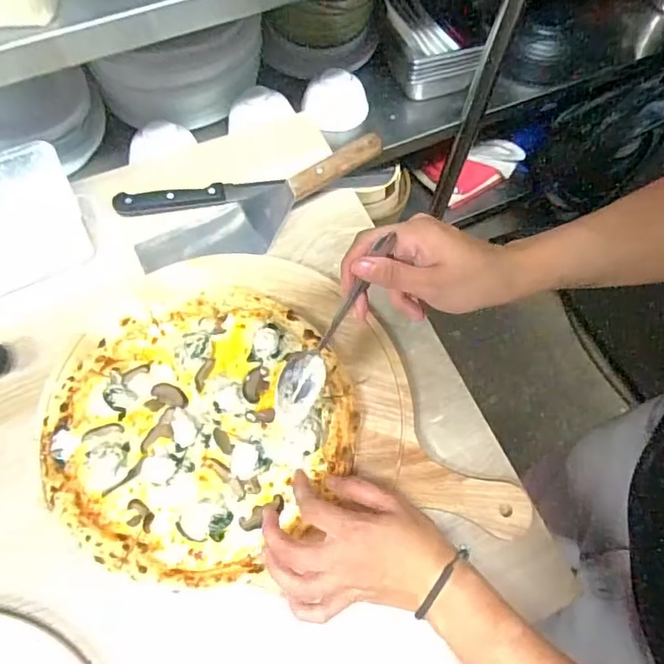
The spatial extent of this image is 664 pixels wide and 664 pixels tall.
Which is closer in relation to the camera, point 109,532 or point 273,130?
point 109,532

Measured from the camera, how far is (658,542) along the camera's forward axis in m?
0.43

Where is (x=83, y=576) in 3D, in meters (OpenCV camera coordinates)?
(-0.211, 0.208, 0.437)

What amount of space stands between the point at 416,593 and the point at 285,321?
263 mm

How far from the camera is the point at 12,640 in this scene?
1.330 ft

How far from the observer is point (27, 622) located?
0.41 metres

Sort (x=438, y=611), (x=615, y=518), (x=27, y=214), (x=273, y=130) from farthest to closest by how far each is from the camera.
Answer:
(x=273, y=130) > (x=27, y=214) > (x=615, y=518) > (x=438, y=611)

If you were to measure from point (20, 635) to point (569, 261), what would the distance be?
0.51m

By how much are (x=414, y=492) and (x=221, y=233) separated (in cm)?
34.3

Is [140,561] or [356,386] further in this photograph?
[356,386]

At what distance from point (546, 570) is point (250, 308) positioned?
0.36m

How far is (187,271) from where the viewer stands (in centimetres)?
53.7

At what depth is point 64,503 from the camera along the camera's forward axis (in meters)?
0.44

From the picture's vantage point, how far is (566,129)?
1145mm

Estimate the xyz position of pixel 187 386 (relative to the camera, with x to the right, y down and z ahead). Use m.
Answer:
(-0.134, 0.051, 0.477)

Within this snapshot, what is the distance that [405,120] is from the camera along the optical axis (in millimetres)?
913

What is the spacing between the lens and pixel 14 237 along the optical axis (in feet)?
1.81

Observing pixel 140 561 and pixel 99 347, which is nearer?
pixel 140 561

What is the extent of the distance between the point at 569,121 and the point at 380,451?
0.99 m

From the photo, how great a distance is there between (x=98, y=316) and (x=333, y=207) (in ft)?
0.92

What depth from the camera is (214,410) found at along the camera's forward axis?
469 millimetres

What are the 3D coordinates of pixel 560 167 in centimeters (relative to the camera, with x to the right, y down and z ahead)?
(53.1, -38.1, 119.6)

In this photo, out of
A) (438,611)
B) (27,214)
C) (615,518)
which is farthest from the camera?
(27,214)
